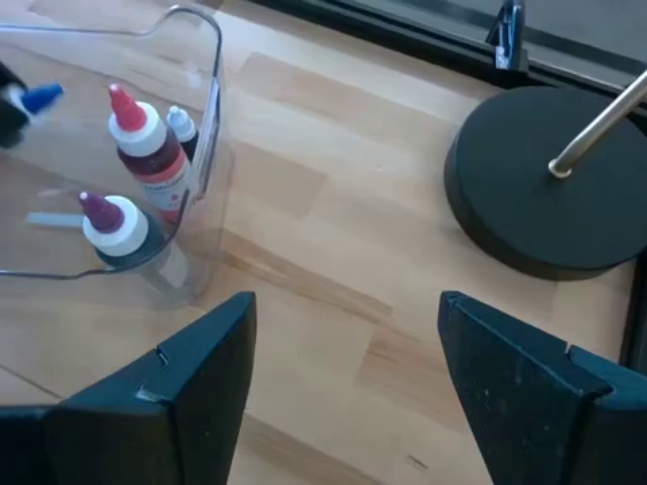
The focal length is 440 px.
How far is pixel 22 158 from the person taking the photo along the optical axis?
33.9 centimetres

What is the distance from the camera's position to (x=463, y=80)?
0.377m

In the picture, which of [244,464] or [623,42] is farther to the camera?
[623,42]

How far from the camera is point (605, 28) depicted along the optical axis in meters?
1.624

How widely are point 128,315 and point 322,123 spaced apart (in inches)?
8.11

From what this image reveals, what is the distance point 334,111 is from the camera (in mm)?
361

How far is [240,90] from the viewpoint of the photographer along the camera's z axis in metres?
0.368

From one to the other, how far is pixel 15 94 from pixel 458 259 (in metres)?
0.308

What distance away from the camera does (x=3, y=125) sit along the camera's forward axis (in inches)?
10.16

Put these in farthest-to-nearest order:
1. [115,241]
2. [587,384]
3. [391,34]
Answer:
[391,34]
[115,241]
[587,384]

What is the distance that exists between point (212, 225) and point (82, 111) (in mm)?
157

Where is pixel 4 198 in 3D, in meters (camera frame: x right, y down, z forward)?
(-0.241, -0.033, 0.325)

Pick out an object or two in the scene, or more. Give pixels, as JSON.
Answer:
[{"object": "clear tub", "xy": [204, 81]}]

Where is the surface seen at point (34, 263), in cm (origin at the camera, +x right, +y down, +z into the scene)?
(-20.5, 1.5, 30.6)

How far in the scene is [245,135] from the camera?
1.151 ft

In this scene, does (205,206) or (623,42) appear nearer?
(205,206)

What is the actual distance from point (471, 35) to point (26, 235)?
39.2 cm

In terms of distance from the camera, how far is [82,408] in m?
0.039
